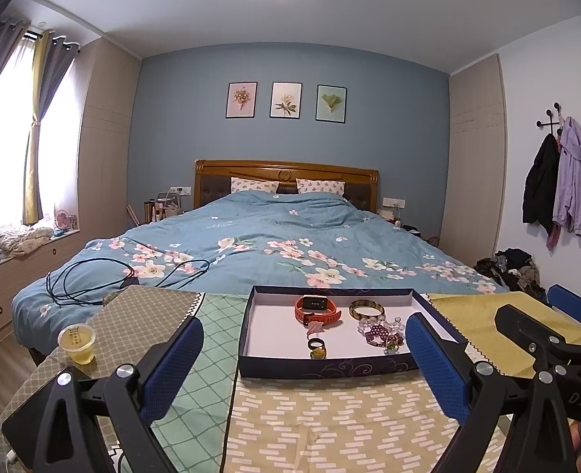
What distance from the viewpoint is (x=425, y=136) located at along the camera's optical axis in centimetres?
229.8

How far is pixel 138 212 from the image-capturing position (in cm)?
253.0

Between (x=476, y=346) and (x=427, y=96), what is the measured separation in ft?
9.357

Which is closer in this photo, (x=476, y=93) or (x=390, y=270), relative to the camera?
(x=390, y=270)

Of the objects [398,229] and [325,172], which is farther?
[325,172]

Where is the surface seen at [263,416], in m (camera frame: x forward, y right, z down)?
(0.194, -0.028, 0.169)

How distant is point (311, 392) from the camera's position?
230 millimetres

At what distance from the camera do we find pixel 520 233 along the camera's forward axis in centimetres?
131.1

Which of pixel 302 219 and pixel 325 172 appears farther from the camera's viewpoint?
pixel 325 172

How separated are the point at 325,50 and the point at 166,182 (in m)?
2.201

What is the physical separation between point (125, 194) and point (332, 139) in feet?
7.756

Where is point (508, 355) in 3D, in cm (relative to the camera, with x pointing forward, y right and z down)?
(24.4, 33.1, 17.9)

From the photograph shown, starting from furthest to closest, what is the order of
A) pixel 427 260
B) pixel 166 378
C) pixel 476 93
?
pixel 476 93 → pixel 427 260 → pixel 166 378

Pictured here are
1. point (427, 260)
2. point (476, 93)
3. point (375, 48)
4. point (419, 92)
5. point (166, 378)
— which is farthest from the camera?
point (419, 92)

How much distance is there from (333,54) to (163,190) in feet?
7.643

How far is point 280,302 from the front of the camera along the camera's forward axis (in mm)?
418

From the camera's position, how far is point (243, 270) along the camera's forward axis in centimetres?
68.0

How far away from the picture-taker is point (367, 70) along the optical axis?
2162 mm

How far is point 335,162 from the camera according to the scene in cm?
239.7

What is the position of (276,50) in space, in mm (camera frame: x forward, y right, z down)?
(2135, -177, -1959)

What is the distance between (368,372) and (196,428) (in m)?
0.197

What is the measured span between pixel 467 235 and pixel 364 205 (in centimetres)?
108.1

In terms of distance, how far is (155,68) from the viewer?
7.088ft
